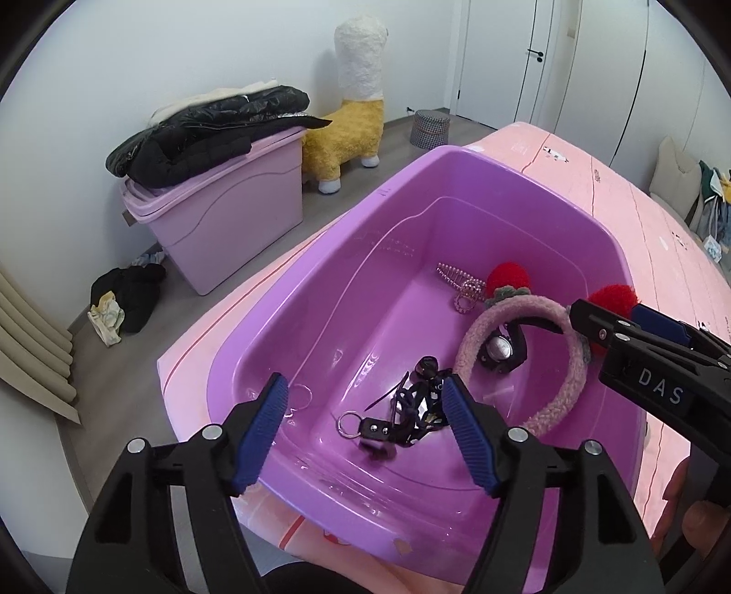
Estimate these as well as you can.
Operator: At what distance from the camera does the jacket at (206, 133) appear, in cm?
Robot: Maybe 65.6 centimeters.
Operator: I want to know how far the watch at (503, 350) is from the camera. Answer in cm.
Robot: Close to 30.4 centimeters.
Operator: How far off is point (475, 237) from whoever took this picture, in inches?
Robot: It's 13.5 inches away.
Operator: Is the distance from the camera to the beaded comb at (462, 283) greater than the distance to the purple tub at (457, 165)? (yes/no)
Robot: yes
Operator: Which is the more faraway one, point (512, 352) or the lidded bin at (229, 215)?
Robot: The lidded bin at (229, 215) sits farther back.
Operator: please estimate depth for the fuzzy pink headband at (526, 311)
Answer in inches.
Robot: It's 9.8 inches away.
